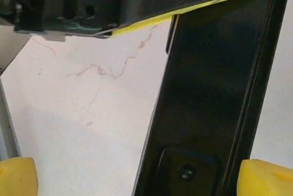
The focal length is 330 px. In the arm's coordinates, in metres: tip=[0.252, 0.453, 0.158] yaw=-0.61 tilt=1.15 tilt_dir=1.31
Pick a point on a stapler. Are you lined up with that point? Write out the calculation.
Stapler: at (217, 82)
Going straight down, the gripper lands at: (154, 179)
Gap right in the image ≈ 0.025 m
Gap up in the image ≈ 0.026 m
Image right, in the arm's axes = (cos(yaw), sin(yaw)) = (cos(-0.61), sin(-0.61)) = (0.820, -0.573)
Image up, in the arm's axes = (-sin(yaw), cos(yaw)) = (0.573, 0.820)
Move = gap right * image right + gap up * image up = 0.025 * (0.820, -0.573) + 0.026 * (0.573, 0.820) = (0.035, 0.007) m
New position = tip + move = (0.252, 0.453) + (0.035, 0.007) = (0.287, 0.460) m
Distance to move = sqrt(0.035^2 + 0.007^2) = 0.036 m
Lined up (within 0.02 m)? 0.036 >= 0.02, so no
